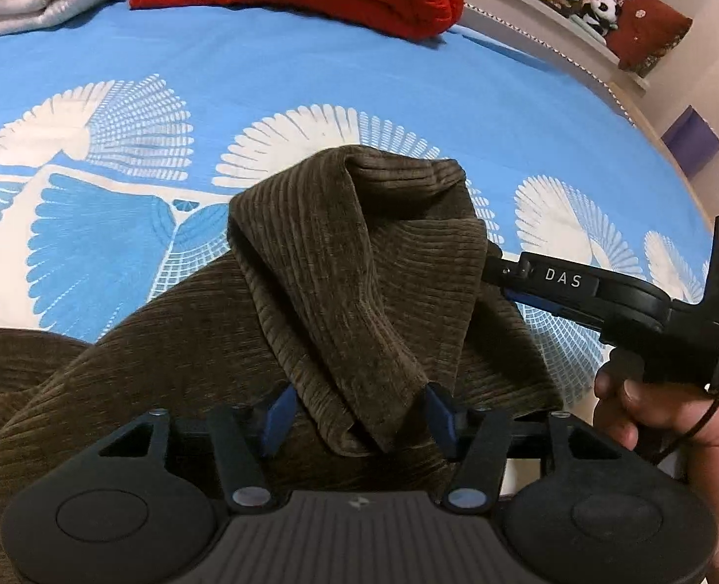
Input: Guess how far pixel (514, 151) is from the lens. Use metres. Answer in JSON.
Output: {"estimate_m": 0.463}
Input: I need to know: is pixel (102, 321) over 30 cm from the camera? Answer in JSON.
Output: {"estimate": false}
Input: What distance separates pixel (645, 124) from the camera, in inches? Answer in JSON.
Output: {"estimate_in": 35.2}
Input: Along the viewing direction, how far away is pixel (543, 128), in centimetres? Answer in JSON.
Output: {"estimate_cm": 54.3}
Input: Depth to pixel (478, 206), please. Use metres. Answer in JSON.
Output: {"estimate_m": 0.372}
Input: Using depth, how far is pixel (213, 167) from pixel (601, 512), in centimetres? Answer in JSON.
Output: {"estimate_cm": 33.5}
